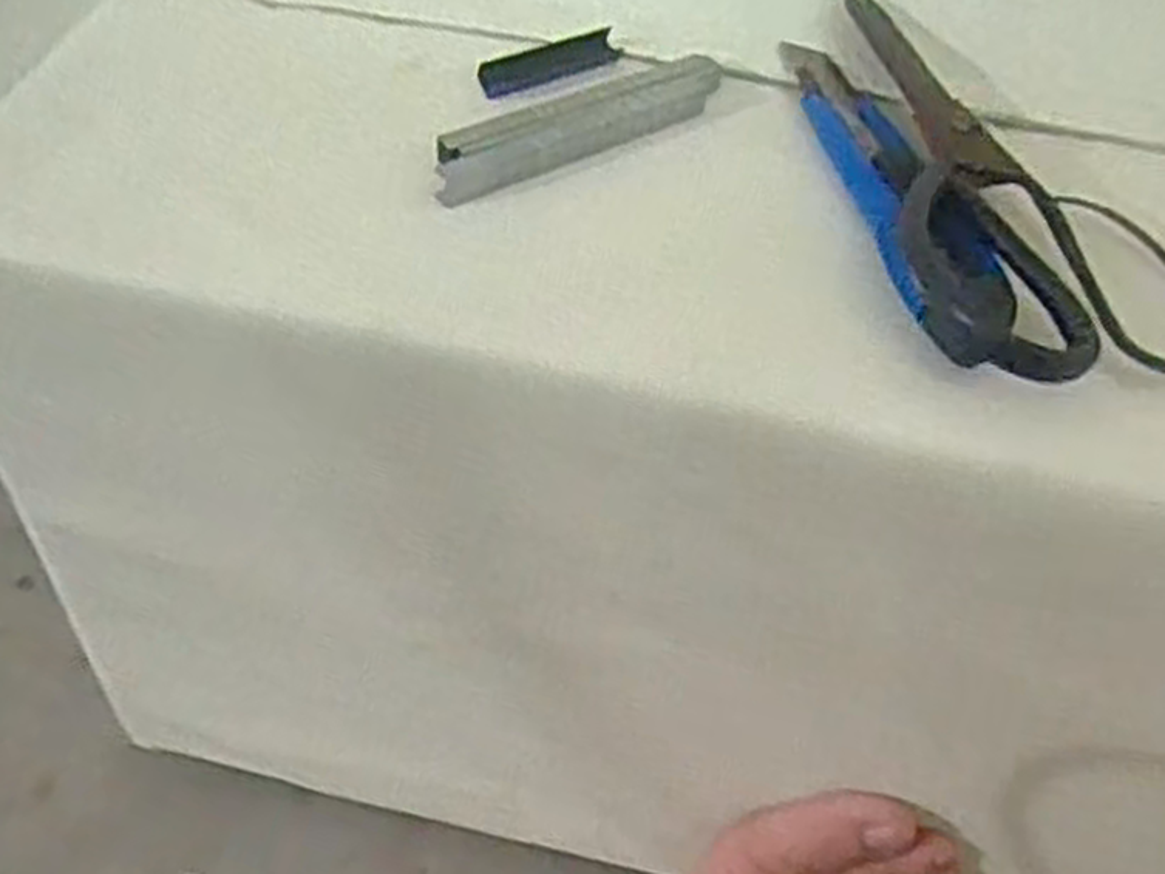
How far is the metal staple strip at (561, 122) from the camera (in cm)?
43.5
